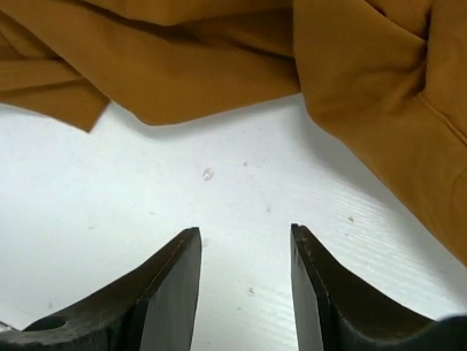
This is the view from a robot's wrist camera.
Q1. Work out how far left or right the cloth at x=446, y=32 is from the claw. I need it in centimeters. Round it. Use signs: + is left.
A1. -9

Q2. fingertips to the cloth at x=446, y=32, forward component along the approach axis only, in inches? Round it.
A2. 4

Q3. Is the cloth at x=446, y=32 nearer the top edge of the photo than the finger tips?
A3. yes

